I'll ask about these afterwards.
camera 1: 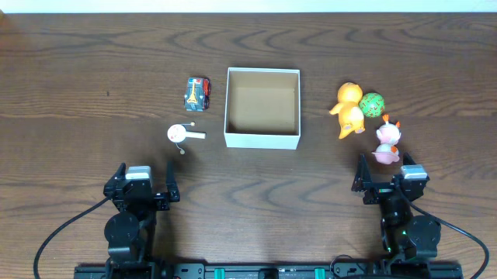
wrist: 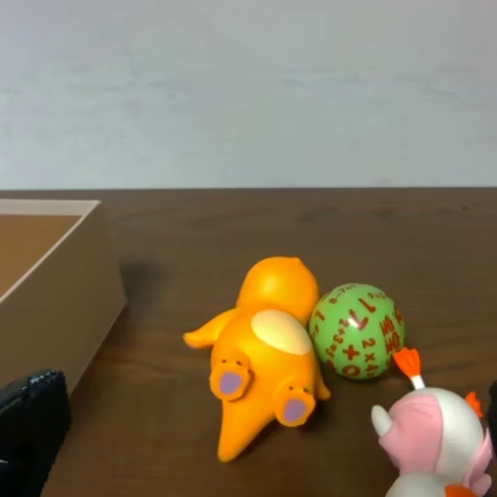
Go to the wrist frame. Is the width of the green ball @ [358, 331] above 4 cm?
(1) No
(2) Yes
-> 2
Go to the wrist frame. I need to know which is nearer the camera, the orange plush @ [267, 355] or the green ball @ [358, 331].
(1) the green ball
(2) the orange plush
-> 2
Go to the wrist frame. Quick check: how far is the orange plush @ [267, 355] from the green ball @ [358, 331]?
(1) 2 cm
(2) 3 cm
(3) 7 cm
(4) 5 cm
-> 3
